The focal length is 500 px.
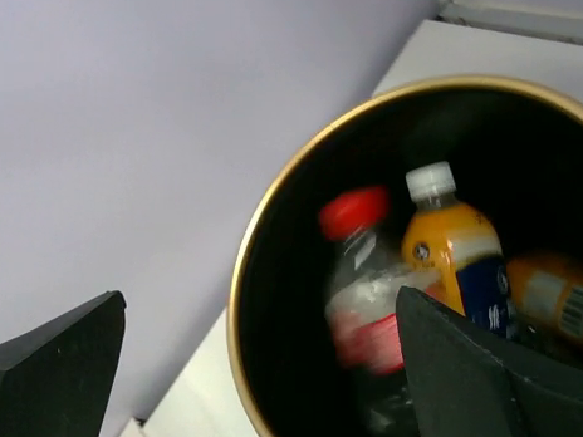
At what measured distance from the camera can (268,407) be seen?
271 millimetres

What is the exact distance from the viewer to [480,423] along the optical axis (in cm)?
8.8

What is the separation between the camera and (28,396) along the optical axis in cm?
8.9

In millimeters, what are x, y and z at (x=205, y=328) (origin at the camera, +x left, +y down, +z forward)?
(126, 160, 717)

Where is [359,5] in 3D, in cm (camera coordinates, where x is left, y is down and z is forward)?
(-8.6, -26.7, 63.3)

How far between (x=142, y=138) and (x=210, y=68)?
0.357 ft

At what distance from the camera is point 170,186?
591 mm

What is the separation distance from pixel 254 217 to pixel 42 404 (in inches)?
9.04

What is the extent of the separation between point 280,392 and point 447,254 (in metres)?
0.13

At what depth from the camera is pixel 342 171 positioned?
0.34 metres

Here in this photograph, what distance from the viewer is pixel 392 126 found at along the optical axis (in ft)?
1.02

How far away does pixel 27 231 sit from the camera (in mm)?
518

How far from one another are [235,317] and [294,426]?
0.07 m

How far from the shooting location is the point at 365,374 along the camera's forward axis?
1.025 feet

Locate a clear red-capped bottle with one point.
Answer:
(366, 295)

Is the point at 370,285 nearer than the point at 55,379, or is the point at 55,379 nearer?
the point at 55,379

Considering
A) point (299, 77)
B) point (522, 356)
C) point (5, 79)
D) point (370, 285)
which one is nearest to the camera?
point (522, 356)

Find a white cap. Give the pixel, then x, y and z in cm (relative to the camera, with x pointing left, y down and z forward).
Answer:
(431, 182), at (-9.0, -2.3, 32.4)

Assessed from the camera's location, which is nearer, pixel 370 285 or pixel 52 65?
pixel 370 285
